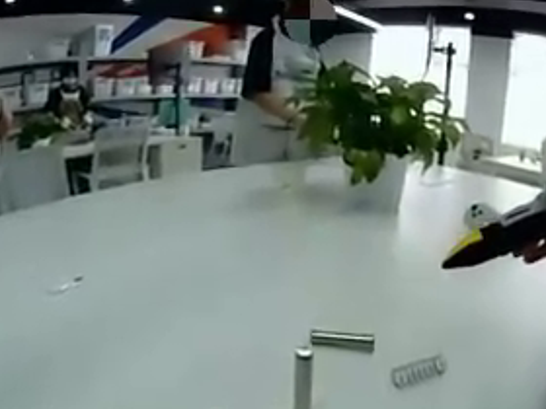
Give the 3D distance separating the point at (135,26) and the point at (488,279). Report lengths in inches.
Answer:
214.4 inches.
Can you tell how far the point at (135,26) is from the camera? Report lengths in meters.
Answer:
4.863 meters.
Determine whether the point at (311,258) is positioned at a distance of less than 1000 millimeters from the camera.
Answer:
Yep.
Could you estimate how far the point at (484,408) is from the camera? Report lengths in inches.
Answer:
10.1 inches.
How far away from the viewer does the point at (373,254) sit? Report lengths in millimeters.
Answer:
603 millimeters.
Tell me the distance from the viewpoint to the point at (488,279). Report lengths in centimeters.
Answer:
51.4 centimeters.
